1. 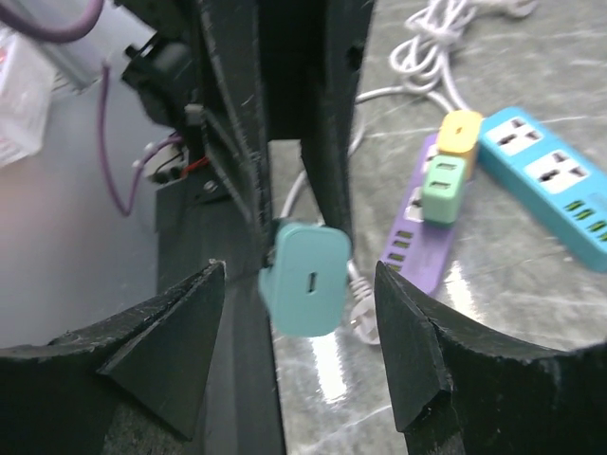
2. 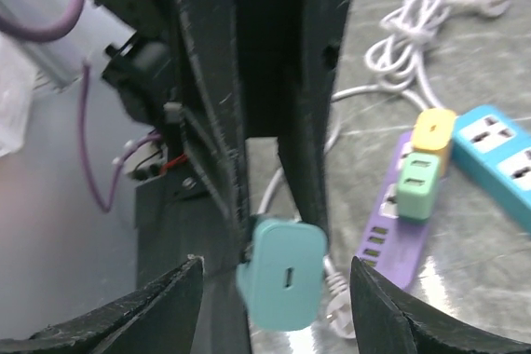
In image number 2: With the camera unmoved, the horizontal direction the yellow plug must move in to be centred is left.
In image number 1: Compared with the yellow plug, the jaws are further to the left in the image.
